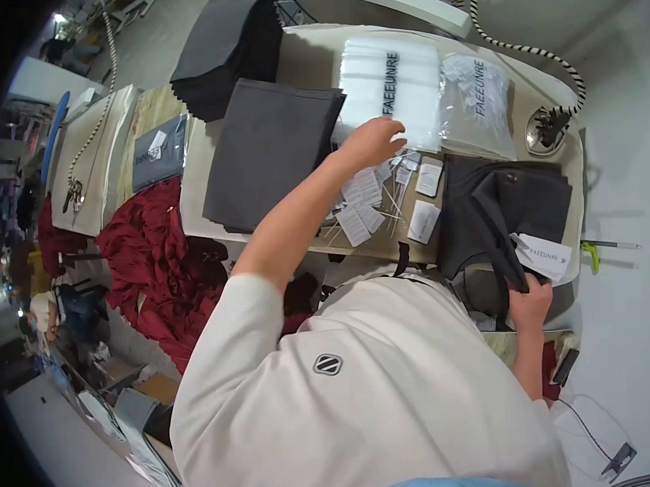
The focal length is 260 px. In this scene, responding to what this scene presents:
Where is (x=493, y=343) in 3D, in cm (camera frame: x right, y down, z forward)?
(59.7, 36.8, 72.6)

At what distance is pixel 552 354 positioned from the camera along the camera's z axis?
656 millimetres

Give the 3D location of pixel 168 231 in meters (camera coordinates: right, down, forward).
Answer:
(-0.559, -0.042, 0.785)

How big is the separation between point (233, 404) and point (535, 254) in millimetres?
476

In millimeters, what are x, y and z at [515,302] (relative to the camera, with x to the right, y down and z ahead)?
(339, 108, 359)

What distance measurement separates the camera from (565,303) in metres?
1.09

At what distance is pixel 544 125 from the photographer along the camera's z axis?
1.689 feet

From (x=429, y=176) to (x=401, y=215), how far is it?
0.14 m

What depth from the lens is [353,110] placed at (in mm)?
633

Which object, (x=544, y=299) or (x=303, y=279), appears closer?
(x=544, y=299)

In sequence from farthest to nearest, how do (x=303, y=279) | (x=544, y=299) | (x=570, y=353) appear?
(x=303, y=279) → (x=570, y=353) → (x=544, y=299)

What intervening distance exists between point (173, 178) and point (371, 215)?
2.493 feet

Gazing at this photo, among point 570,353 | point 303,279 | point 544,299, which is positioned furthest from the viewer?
point 303,279

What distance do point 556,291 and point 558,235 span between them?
139.6cm

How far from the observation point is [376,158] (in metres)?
0.42

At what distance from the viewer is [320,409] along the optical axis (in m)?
0.18

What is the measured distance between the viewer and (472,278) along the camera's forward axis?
1379 mm

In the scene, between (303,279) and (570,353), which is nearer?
(570,353)

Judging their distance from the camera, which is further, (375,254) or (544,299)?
(375,254)

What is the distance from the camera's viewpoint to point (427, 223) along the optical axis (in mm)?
650

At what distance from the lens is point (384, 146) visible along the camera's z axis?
0.42m

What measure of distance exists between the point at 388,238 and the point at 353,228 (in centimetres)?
9.8

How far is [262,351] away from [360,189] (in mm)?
487
